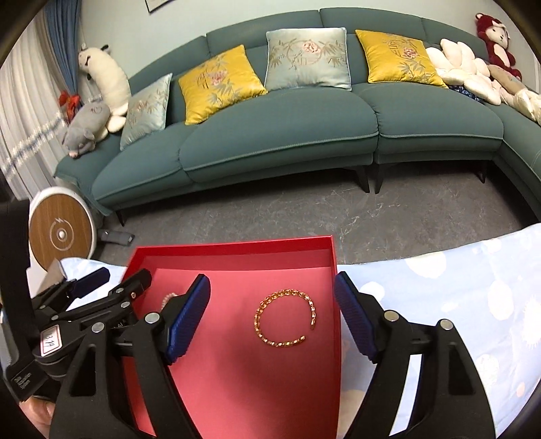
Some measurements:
Please verify whether the lens is less than 200 cm from pixel (239,72). True or false? Answer: True
Please verify whether the lens is less than 60 cm from pixel (257,209). True or false? Answer: False
Please verify whether the lens is less than 30 cm from pixel (266,140). True or false? Answer: False
Please verify whether the lens is less than 86 cm from pixel (336,107). True or false? Answer: True
Please verify whether the lens is less than 200 cm from pixel (291,210). True or false? Answer: True
Please verify whether the lens is less than 33 cm from pixel (305,138). True or false? Answer: False
